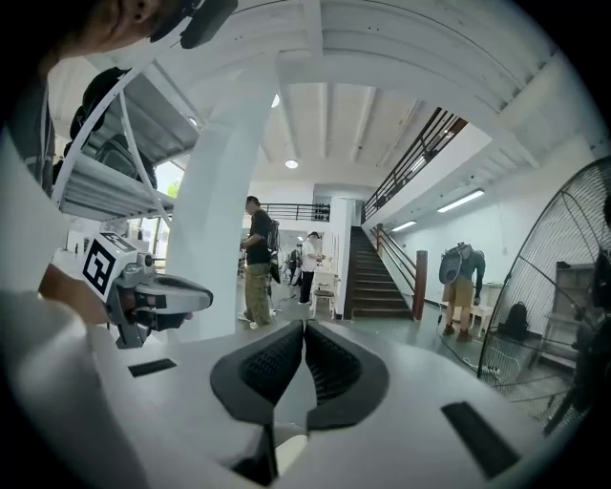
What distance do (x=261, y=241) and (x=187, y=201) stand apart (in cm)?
114.3

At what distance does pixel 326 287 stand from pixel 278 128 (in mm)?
5399

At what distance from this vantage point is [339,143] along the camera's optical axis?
494.9cm

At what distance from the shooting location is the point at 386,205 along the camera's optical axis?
3.66m

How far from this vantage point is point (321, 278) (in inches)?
106.26

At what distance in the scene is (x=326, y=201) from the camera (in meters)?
6.91

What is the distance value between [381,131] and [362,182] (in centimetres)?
233.8

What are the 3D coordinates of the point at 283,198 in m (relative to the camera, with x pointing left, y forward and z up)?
(0.979, 6.276, 2.192)

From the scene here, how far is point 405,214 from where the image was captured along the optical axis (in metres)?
3.28

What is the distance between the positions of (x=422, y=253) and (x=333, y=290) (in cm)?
183.6

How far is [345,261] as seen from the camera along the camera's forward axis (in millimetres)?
2331

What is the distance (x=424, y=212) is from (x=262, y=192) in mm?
6303

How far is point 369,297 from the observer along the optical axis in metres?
2.72

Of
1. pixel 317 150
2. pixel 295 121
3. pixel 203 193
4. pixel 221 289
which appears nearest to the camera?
pixel 203 193

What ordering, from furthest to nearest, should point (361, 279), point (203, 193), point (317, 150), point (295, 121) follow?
point (317, 150) → point (295, 121) → point (361, 279) → point (203, 193)

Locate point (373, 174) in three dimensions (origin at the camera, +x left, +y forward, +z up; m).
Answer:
(-3.185, 5.811, 3.322)

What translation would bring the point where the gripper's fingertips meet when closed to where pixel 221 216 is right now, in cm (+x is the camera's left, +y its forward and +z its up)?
(32.8, 42.1, 17.5)

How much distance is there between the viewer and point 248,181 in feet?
2.24

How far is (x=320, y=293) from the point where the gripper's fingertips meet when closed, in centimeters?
242.1

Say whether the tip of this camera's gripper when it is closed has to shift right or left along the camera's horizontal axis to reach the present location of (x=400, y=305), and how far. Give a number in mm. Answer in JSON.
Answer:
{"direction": "right", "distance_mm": 1960}

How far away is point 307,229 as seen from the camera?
20.284 ft

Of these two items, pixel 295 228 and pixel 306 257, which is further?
pixel 295 228

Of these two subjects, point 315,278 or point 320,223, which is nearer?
point 315,278

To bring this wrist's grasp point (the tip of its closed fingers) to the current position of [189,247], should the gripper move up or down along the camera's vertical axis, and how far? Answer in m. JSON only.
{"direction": "up", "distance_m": 0.048}

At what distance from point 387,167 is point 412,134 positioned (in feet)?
7.68

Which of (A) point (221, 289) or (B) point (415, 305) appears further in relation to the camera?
(B) point (415, 305)

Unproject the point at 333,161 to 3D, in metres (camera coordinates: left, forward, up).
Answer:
(-1.354, 6.034, 3.939)
